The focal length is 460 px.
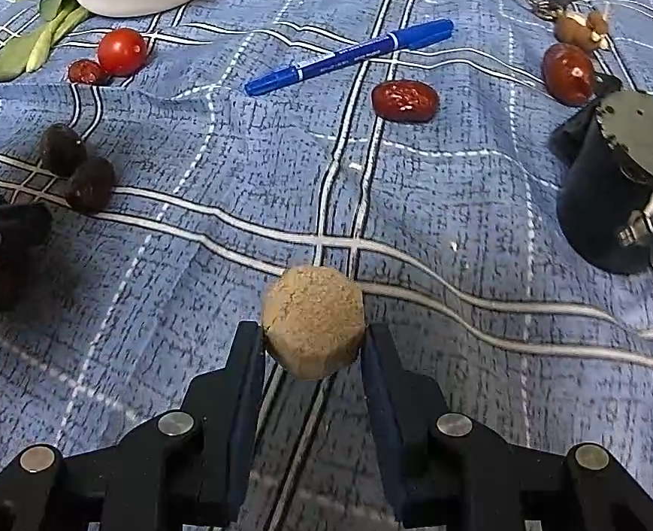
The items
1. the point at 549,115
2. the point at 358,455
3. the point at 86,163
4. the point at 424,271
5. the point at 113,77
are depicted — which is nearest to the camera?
the point at 358,455

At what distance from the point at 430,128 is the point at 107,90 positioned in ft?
0.552

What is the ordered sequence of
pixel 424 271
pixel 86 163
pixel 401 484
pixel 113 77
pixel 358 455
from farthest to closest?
pixel 113 77 > pixel 86 163 > pixel 424 271 > pixel 358 455 > pixel 401 484

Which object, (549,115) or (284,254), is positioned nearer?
(284,254)

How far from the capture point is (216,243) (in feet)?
0.577

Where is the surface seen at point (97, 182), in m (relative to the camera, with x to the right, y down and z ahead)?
(-0.101, -0.035, 0.182)

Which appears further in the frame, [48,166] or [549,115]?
[549,115]

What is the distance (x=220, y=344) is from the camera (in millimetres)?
155

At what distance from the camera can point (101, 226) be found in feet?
0.598

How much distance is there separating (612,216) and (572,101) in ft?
0.354

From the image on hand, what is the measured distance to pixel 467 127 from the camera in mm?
204

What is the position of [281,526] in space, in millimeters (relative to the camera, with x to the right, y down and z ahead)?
(-13, 80, 123)

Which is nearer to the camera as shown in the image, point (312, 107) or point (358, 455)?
point (358, 455)

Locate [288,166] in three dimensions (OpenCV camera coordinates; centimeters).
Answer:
(-1.6, -4.2, 19.2)

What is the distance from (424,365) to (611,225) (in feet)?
0.280

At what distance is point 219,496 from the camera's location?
2.66 inches

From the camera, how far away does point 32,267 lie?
0.171 metres

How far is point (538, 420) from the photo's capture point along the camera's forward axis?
0.134 metres

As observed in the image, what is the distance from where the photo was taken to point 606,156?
13.6 centimetres

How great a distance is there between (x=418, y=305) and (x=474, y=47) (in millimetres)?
179

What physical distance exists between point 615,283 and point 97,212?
22.1 centimetres

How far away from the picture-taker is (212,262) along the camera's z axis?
17.2 centimetres
